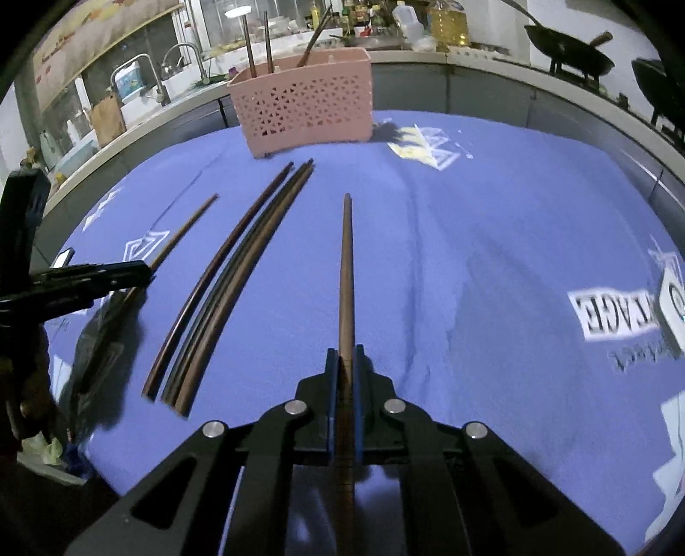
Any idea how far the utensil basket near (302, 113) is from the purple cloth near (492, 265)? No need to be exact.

~253 mm

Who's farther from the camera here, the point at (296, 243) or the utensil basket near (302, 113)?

the utensil basket near (302, 113)

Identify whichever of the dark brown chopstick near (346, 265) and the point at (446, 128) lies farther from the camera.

the point at (446, 128)

